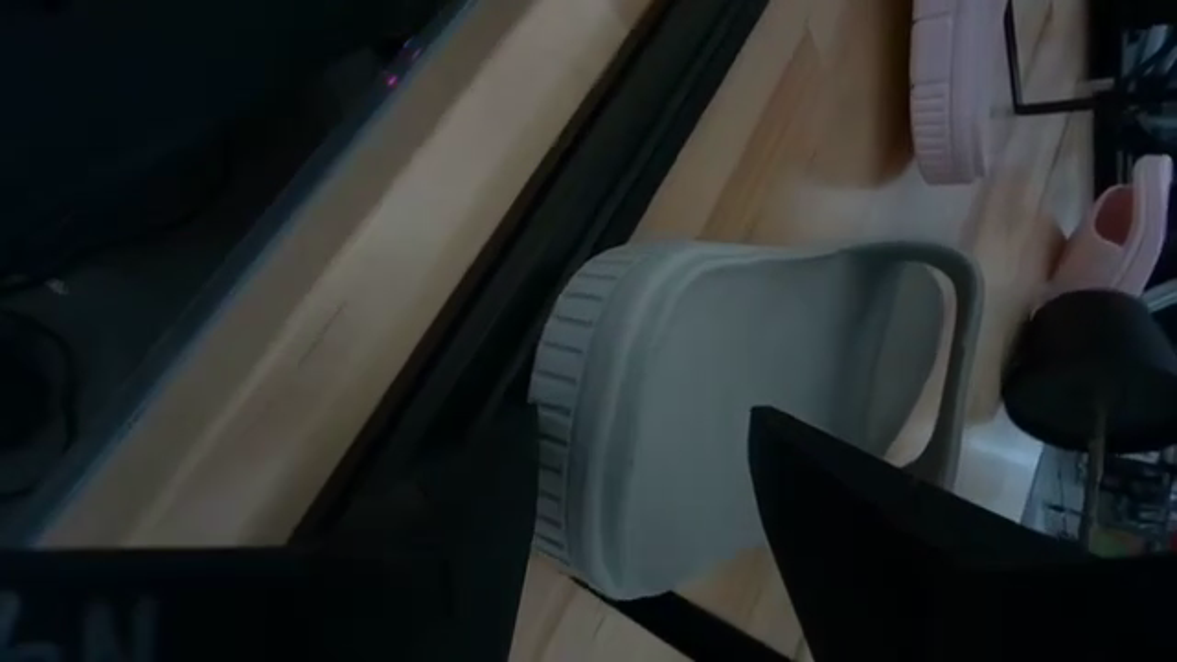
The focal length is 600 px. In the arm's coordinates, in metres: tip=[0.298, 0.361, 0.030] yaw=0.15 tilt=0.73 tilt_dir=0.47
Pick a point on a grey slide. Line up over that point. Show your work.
Grey slide: pixel (701, 331)
Going straight down, the gripper lands at: (633, 436)
Error right in the image: about 0.024 m
Error up in the image: about 0.017 m
Image right, in the arm's axes = (cos(yaw), sin(yaw)) = (cos(0.15), sin(0.15)) = (0.989, 0.149)
Image up, in the arm's axes = (-sin(yaw), cos(yaw)) = (-0.149, 0.989)
Move = error right * image right + error up * image up = 0.024 * (0.989, 0.149) + 0.017 * (-0.149, 0.989) = (0.021, 0.020) m
New position = tip + move = (0.298, 0.361) + (0.021, 0.020) = (0.319, 0.381) m
Length of the move = sqrt(0.021^2 + 0.020^2) = 0.029 m
Already lined up (within 0.02 m)? 0.029 >= 0.02, so no
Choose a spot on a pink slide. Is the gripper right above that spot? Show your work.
Pink slide: pixel (962, 34)
Going straight down, the gripper lands at: (633, 436)
Error right in the image: about 0.196 m
Error up in the image: about 0.120 m
Image right, in the arm's axes = (cos(yaw), sin(yaw)) = (cos(0.15), sin(0.15)) = (0.989, 0.149)
Image up, in the arm's axes = (-sin(yaw), cos(yaw)) = (-0.149, 0.989)
Move = error right * image right + error up * image up = 0.196 * (0.989, 0.149) + 0.120 * (-0.149, 0.989) = (0.176, 0.148) m
New position = tip + move = (0.298, 0.361) + (0.176, 0.148) = (0.474, 0.509) m
Length of the move = sqrt(0.176^2 + 0.148^2) = 0.230 m
Lined up (within 0.02 m)? 0.230 >= 0.02, so no
